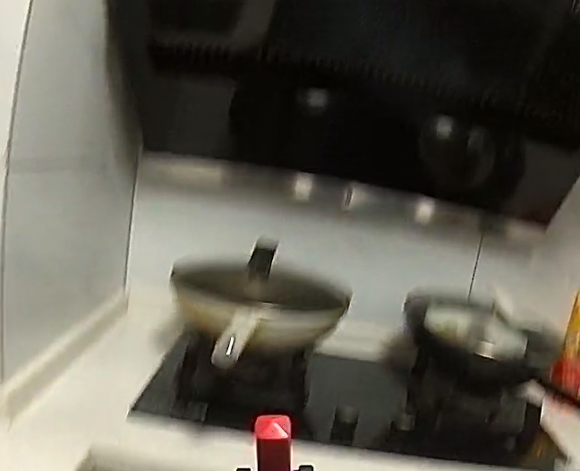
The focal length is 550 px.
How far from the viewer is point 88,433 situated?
27.23 inches

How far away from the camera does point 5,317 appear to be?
2.192 feet

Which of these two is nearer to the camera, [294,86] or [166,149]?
[294,86]

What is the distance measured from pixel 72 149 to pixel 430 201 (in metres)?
0.705

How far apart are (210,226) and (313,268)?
0.810 feet

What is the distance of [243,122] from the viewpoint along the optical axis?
106.1 centimetres

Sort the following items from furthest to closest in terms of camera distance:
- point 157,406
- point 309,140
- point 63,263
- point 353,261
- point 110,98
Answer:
1. point 353,261
2. point 309,140
3. point 110,98
4. point 63,263
5. point 157,406

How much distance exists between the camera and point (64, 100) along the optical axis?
0.769 metres

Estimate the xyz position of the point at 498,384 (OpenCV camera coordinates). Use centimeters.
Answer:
(36.5, 24.6, 88.1)

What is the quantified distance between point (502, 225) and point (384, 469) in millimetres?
641

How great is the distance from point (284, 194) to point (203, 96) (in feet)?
0.898

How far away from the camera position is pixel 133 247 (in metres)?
1.235

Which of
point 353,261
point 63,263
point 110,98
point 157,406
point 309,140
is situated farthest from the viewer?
point 353,261

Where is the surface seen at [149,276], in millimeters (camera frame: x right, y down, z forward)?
(-325, 89, 1244)

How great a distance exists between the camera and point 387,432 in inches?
33.56

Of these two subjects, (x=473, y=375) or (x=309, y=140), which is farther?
(x=309, y=140)

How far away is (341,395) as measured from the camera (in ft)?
3.207

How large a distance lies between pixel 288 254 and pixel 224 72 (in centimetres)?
43.9

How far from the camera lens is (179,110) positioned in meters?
1.052

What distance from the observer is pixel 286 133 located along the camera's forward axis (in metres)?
1.066

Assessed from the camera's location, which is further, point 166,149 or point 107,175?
point 166,149

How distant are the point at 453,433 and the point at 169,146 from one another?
77.7 cm

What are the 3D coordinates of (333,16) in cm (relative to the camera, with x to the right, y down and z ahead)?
(6.8, -34.6, 81.5)
